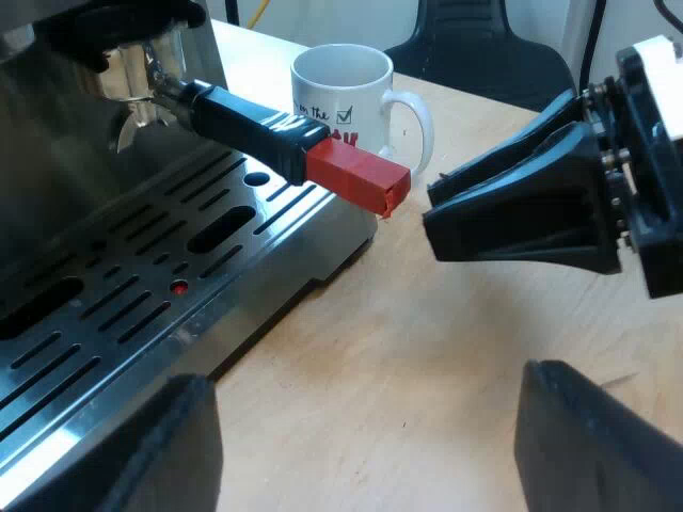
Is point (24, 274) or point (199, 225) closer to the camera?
point (24, 274)

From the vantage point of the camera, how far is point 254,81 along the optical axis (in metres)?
0.70

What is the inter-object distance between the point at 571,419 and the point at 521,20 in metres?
1.67

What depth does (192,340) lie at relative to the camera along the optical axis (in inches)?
13.76

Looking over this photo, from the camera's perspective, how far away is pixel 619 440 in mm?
86

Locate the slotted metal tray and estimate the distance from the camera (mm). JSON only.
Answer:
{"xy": [161, 277], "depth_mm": 379}

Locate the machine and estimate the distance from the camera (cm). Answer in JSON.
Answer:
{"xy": [64, 139], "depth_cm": 38.4}

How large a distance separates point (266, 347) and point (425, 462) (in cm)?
12.6

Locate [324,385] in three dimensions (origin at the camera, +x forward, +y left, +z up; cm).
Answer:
(39.1, 1.5, -6.9)

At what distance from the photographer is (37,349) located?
0.34 meters

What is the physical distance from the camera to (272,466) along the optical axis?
350mm

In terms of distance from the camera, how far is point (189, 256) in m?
0.39

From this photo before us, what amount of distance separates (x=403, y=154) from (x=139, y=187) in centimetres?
24.6

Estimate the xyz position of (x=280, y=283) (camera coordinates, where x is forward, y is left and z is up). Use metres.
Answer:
(0.400, 0.043, -0.007)

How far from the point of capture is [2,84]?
1.117 feet

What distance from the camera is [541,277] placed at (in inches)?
18.22

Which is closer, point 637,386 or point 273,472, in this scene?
point 273,472

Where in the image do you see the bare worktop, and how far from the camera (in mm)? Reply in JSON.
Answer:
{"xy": [427, 352], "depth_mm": 410}

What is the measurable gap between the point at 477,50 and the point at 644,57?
1235 millimetres

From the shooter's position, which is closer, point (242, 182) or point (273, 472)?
point (273, 472)
